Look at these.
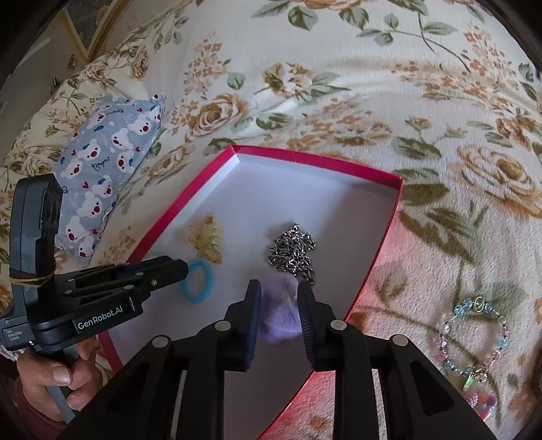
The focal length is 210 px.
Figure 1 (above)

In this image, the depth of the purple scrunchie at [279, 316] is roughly 4.9 inches.
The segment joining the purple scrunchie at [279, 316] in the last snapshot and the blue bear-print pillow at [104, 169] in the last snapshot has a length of 22.8 inches.
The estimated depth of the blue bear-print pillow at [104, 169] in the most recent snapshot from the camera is 15.8 inches.
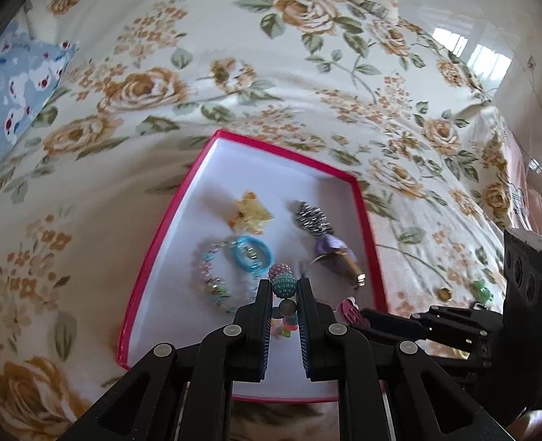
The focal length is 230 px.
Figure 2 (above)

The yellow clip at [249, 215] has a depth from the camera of 8.7 inches.
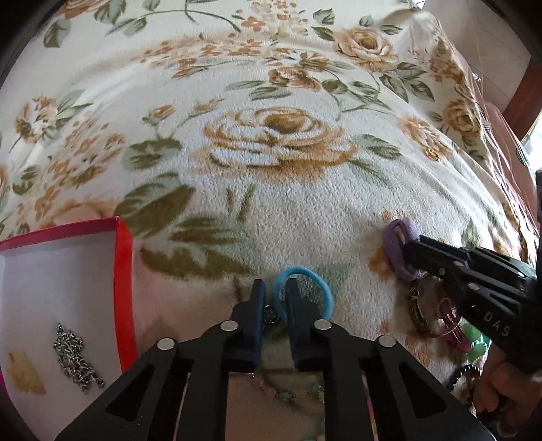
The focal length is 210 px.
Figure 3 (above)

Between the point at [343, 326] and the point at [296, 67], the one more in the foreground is the point at [343, 326].
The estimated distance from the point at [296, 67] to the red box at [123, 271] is 14.5 inches.
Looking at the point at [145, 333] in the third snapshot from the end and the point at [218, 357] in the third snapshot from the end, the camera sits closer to the point at [218, 357] in the third snapshot from the end.
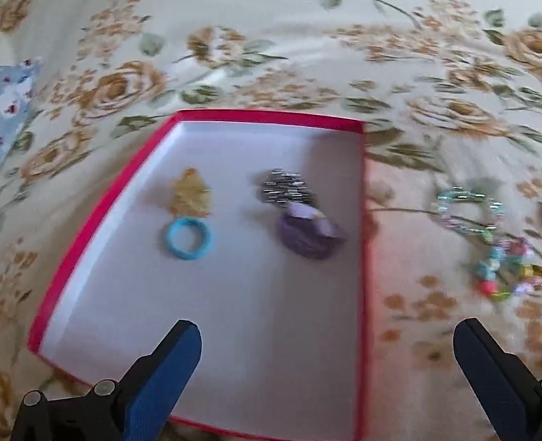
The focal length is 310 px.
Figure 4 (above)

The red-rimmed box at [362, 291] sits 6.9 inches from the camera.
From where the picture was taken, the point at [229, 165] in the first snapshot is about 10.3 inches away.
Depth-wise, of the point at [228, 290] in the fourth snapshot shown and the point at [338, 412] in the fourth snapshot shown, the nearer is the point at [338, 412] in the fourth snapshot shown.
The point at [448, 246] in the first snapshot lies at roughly 4.9 inches from the camera.
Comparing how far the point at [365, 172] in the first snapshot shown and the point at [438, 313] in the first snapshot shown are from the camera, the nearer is the point at [438, 313] in the first snapshot shown.
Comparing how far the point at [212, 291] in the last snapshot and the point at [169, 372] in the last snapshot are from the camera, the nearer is the point at [169, 372] in the last snapshot.
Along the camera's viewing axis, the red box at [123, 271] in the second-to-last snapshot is 4.0 inches out.
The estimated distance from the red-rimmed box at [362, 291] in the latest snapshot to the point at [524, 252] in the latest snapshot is 5.4 inches.
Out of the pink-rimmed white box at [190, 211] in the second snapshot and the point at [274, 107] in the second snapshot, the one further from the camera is the point at [274, 107] in the second snapshot.
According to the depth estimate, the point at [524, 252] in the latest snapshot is 6.9 inches from the camera.
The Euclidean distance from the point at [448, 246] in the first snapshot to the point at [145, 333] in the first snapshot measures 11.5 inches.
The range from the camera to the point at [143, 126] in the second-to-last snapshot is 6.8 inches.
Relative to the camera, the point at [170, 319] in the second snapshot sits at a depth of 6.1 inches.
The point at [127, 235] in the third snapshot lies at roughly 4.6 inches from the camera.
